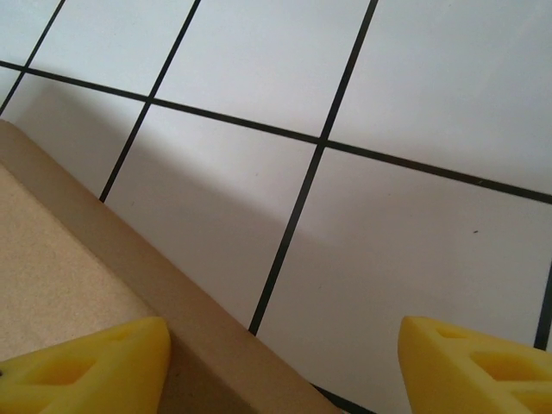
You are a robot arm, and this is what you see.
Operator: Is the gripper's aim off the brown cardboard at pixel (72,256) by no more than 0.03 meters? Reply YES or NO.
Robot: NO
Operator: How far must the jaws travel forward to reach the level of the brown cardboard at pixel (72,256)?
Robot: 26 millimeters
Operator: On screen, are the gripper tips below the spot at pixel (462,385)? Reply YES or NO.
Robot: NO
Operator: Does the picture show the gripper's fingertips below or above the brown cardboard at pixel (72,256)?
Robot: below
